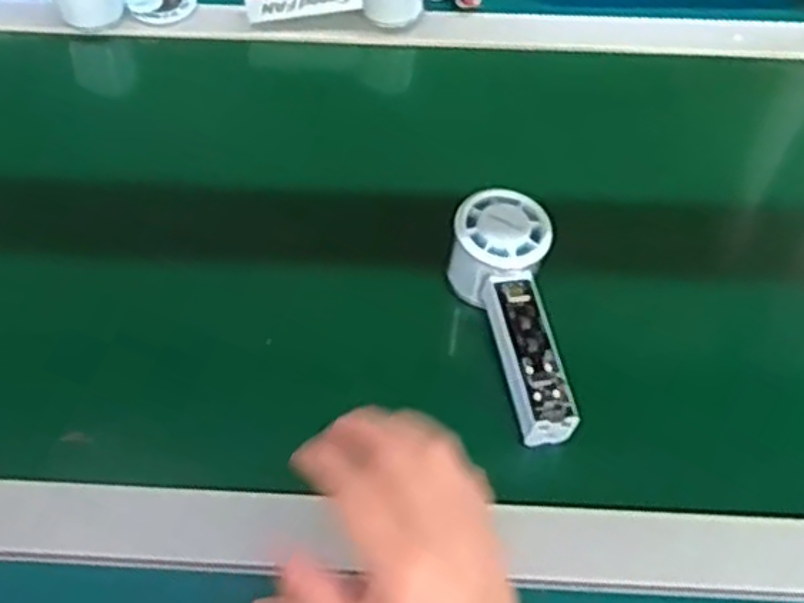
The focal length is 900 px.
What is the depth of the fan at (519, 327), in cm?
53.6
